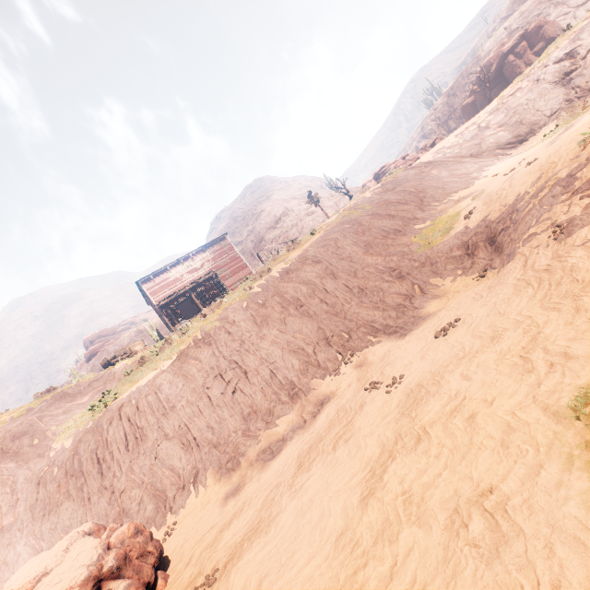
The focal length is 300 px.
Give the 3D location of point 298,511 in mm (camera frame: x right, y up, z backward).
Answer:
(58, -3910, -5336)

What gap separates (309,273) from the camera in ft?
48.2

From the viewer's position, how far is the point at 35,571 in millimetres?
6211

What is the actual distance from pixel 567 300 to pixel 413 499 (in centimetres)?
442

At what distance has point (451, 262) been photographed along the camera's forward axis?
11.7m

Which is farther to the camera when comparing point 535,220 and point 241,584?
point 535,220

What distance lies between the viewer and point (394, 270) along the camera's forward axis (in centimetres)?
1326

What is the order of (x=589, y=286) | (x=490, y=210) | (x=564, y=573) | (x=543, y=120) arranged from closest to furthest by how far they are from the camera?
(x=564, y=573) < (x=589, y=286) < (x=490, y=210) < (x=543, y=120)

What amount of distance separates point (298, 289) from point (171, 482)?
8930 millimetres

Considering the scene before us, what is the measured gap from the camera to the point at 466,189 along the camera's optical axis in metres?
15.7

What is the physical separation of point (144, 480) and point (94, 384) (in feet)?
38.1

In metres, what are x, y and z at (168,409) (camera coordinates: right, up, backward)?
(-4.95, -4.48, -11.52)

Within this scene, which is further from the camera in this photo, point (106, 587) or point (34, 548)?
point (34, 548)

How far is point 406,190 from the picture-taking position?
726 inches

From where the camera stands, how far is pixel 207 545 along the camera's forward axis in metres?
6.50

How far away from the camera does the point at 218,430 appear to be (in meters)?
10.9

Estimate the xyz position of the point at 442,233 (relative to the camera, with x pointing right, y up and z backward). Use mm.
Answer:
(6485, 2687, -12930)

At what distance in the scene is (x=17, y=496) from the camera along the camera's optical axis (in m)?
11.8

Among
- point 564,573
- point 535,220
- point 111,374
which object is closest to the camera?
point 564,573

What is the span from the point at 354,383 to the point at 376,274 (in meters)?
5.97

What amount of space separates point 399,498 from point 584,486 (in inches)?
80.0

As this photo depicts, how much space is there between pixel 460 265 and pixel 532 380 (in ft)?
26.4

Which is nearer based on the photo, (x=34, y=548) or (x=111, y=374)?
(x=34, y=548)
